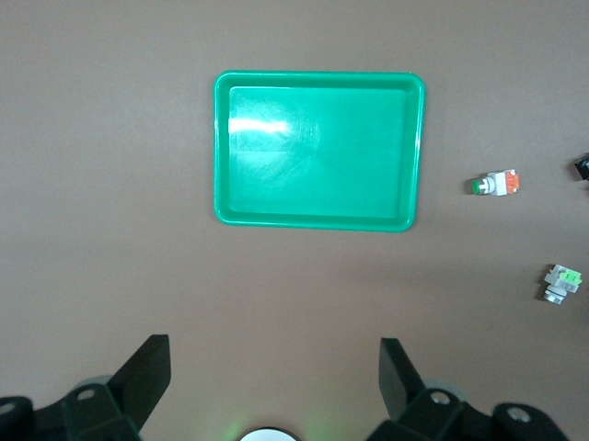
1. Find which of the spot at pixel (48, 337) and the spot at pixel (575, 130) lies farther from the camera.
spot at pixel (48, 337)
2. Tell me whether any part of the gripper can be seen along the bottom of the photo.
Yes, two black fingers.
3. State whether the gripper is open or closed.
The gripper is open, with its two fingers well apart.
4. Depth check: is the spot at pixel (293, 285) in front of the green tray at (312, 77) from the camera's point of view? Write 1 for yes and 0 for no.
0
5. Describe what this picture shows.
A view from above of an empty green rectangular tray on a plain greyish-beige surface, with a few small objects to its right and two black gripper fingers at the bottom.
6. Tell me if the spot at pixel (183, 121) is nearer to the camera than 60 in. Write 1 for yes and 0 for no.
1
